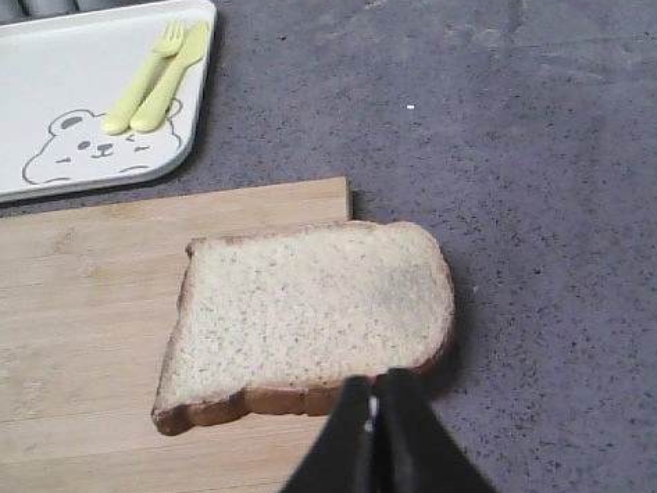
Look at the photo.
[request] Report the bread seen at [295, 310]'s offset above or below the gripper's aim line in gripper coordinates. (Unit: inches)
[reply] down: 3.1 in
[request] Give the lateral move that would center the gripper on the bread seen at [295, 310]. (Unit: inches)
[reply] left: 1.7 in
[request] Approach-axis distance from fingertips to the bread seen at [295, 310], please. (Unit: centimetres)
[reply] 20.1 cm
